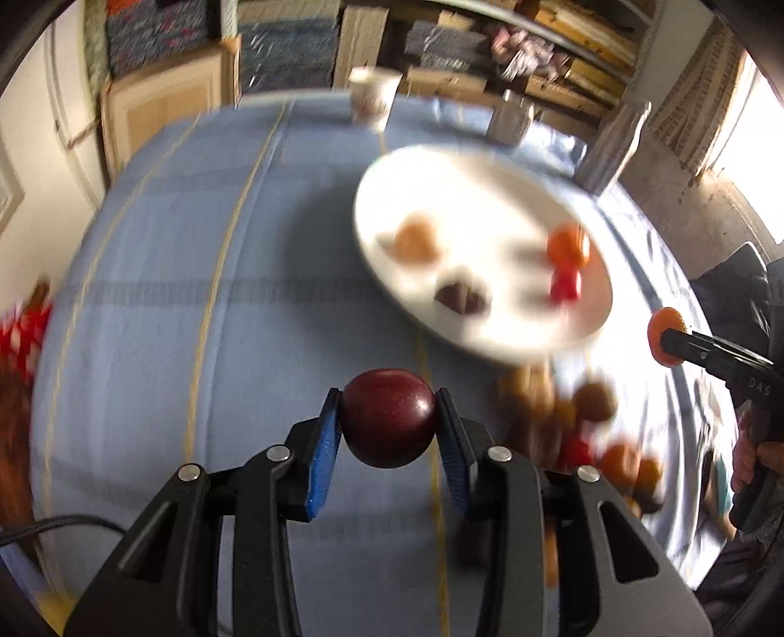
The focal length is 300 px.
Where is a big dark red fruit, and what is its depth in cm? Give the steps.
Location: (387, 407)
Edges: (341, 423), (435, 413)
Apparent span = sqrt((435 - 341)^2 + (423 - 413)^2) = 95 px
True span ≈ 3.5 cm
Distance = focal length * true span / apparent span = 300 * 3.5 / 95 = 11.1 cm
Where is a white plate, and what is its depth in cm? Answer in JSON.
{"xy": [494, 217], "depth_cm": 28.8}
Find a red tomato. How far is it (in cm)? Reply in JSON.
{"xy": [567, 281], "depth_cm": 22.0}
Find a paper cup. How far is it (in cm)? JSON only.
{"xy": [374, 87], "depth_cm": 31.0}
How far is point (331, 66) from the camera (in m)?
0.858
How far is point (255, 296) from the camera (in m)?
0.211
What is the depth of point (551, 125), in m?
1.042
